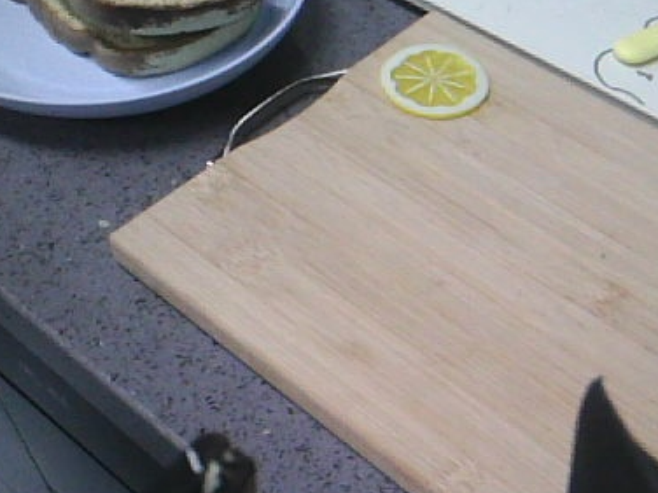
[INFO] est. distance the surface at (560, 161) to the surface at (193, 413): 21.5 cm
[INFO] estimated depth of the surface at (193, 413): 34.8 cm
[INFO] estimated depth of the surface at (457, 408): 33.3 cm
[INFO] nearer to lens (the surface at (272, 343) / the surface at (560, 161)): The surface at (272, 343)
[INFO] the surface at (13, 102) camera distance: 42.8 cm
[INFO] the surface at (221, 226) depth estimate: 39.1 cm
